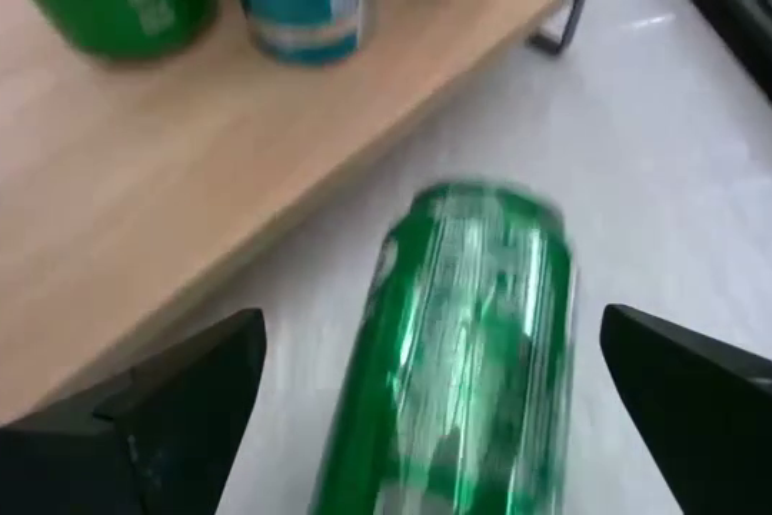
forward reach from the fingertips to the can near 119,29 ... 0.092 m
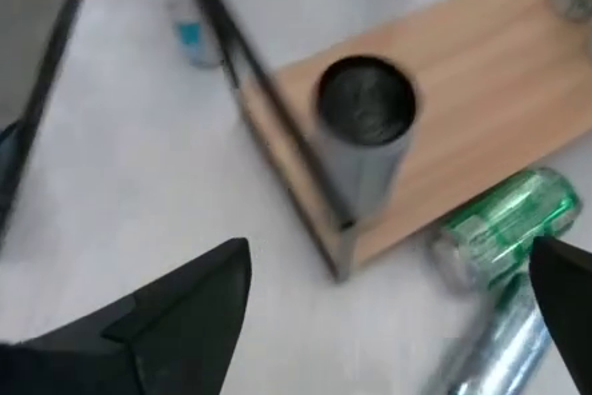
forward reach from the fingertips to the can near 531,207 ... 0.236 m
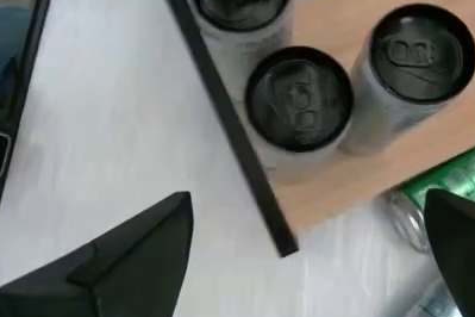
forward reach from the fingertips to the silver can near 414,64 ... 0.092 m
